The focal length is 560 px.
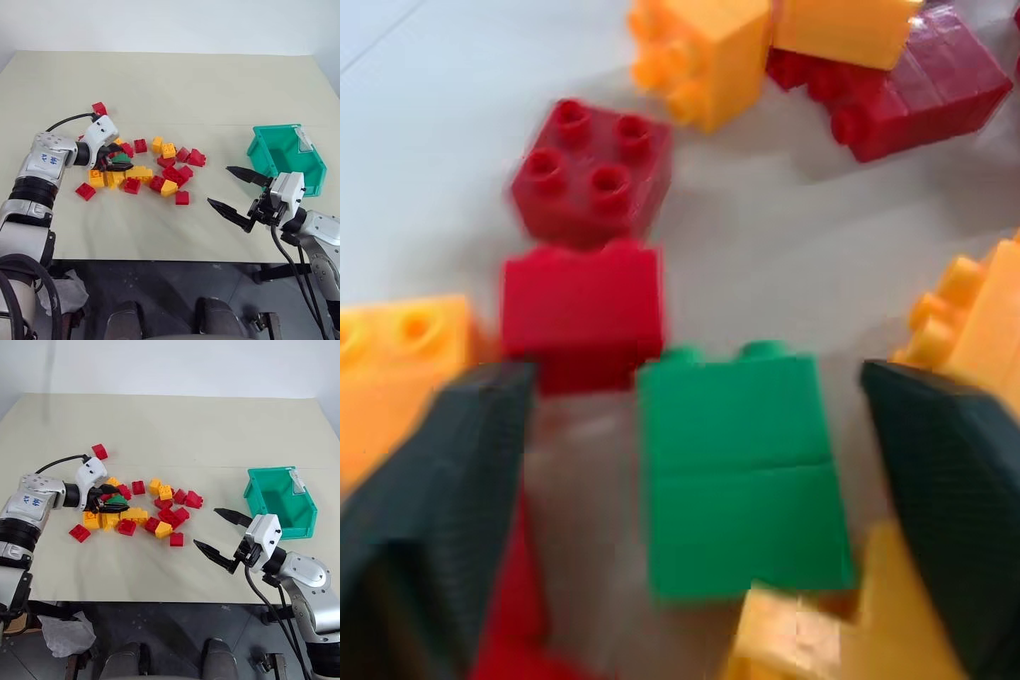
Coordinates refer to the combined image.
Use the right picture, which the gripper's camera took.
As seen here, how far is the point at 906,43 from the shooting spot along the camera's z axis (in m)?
0.136

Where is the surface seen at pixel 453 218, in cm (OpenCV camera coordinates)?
(-5.5, -2.9, 13.3)

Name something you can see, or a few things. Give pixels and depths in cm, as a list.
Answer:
- green block [738, 483]: 9.0 cm

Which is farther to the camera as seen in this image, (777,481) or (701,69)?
(701,69)

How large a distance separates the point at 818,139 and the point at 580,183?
0.064 m

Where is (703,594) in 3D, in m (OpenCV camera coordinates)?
(0.003, 0.038, 0.083)

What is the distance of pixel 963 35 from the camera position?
137mm

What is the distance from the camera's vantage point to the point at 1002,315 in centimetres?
9.4

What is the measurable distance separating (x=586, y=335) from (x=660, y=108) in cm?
7.2

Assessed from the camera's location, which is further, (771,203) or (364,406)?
(771,203)

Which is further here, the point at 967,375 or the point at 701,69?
the point at 701,69

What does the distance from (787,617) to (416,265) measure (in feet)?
0.354

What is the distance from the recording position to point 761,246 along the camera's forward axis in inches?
5.17

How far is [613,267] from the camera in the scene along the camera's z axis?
10.6 centimetres

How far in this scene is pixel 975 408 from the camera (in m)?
0.072

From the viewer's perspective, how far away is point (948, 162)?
0.141 metres

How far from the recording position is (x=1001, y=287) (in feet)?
0.316

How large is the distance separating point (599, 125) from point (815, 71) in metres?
0.058
